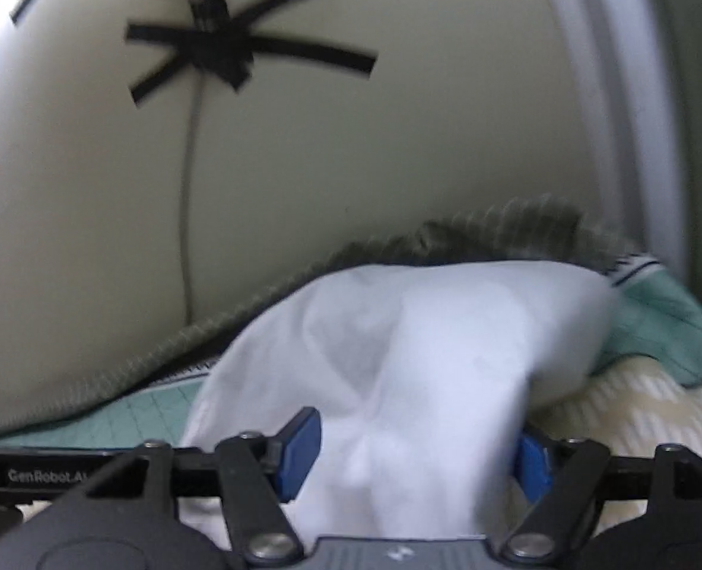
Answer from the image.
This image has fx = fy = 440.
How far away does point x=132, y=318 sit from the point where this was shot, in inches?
~16.0 inches.
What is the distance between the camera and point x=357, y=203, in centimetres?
~34.4 centimetres.
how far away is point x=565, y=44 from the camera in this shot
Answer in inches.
~10.7 inches.
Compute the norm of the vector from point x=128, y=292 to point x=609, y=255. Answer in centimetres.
~41.9 centimetres.
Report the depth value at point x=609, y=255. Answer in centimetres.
~24.7 centimetres.
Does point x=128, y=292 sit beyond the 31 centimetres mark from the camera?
Yes.
